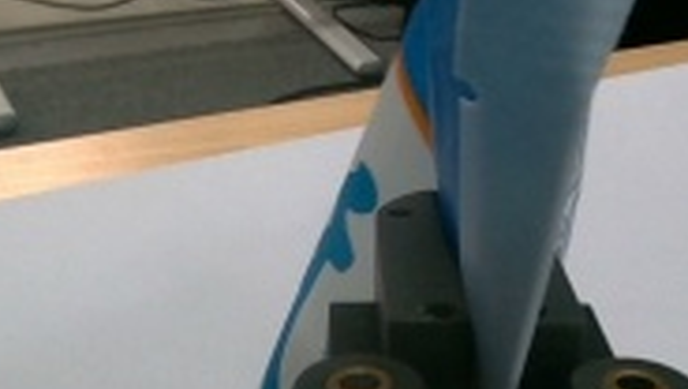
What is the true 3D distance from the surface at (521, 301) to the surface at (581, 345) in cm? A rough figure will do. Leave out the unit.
1
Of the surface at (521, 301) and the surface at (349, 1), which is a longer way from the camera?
surface at (349, 1)
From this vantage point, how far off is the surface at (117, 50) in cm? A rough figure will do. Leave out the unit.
169
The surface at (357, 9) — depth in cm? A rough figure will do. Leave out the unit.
211
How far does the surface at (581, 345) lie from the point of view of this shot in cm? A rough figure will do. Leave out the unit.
9
